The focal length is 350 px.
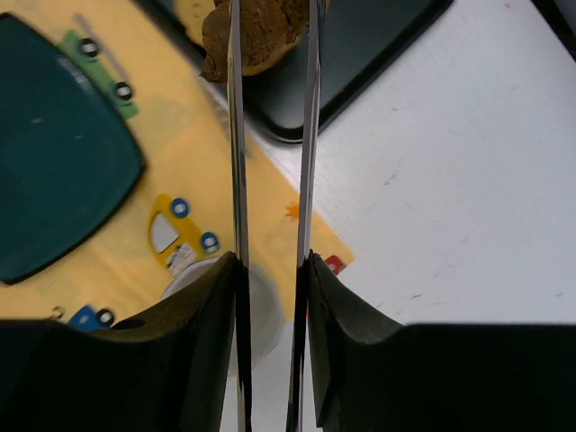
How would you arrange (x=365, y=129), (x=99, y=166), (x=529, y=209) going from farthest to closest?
1. (x=529, y=209)
2. (x=365, y=129)
3. (x=99, y=166)

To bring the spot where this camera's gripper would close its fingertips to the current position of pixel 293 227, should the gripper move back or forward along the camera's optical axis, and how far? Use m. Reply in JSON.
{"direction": "forward", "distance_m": 0.198}

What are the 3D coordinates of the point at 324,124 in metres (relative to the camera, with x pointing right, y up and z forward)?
(0.033, 0.089, 0.325)

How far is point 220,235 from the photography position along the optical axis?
0.34 meters

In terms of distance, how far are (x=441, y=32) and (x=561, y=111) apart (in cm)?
15.5

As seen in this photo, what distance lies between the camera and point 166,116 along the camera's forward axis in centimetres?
32.5

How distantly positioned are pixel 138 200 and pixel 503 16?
0.40 m

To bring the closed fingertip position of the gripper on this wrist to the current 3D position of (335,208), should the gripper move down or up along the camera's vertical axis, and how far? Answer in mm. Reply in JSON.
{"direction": "up", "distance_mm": 30}

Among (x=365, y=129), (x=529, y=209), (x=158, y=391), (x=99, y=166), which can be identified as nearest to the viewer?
(x=158, y=391)

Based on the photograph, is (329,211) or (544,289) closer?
(329,211)

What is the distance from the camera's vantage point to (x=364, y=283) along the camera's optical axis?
36.2 cm

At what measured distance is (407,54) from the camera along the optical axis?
0.34 meters

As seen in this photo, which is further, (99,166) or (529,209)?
(529,209)

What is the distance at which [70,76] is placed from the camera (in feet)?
0.97

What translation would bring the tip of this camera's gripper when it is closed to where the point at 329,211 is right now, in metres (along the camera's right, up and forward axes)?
(0.048, 0.026, 0.201)

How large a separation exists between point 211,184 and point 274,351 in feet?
0.59

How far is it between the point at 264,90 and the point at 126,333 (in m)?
0.30

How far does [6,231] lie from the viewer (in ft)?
1.01

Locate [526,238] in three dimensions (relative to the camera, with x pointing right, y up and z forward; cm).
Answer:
(25.7, -1.8, 37.7)

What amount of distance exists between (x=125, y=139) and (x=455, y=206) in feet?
1.07

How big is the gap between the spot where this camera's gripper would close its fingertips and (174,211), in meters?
0.21

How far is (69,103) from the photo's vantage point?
0.30 meters

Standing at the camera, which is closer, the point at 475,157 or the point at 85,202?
the point at 85,202

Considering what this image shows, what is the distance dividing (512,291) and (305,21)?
355 millimetres

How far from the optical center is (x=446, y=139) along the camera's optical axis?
357 millimetres

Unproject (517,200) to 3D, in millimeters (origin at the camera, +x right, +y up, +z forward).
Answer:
(245, 23, 372)

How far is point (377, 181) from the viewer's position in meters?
0.35
